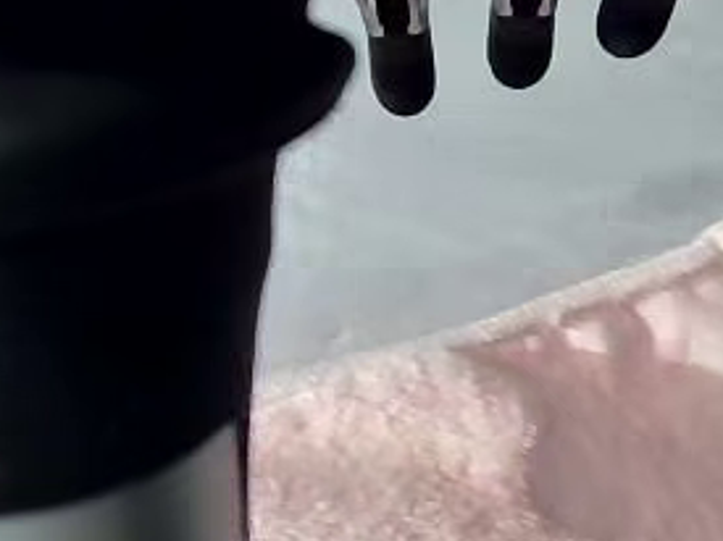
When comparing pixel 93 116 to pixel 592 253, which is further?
pixel 592 253

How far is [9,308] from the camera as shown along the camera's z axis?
5.2 centimetres

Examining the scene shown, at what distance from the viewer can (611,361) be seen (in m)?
0.284

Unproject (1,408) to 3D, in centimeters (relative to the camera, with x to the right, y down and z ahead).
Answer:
(-2.3, 0.9, 5.5)

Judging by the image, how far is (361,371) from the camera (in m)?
0.272

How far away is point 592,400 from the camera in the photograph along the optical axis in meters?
0.281

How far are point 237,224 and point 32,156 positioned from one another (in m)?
0.017

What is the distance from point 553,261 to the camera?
0.950ft

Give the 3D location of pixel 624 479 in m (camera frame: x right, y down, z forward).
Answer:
(0.093, 0.073, 0.276)

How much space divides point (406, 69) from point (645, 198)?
164 millimetres

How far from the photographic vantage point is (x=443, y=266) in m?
0.284

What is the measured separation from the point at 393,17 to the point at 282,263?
137 mm

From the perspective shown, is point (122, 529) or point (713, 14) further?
point (713, 14)

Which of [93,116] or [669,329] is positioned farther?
[669,329]

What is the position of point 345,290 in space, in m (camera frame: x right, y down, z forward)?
(-0.005, 0.007, 0.280)

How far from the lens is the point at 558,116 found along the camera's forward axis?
29.6 centimetres

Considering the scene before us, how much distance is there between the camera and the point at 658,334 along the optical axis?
0.288m

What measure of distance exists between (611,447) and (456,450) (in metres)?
0.057

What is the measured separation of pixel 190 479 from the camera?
0.064m

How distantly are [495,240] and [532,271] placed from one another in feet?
0.059

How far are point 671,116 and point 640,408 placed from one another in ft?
0.372
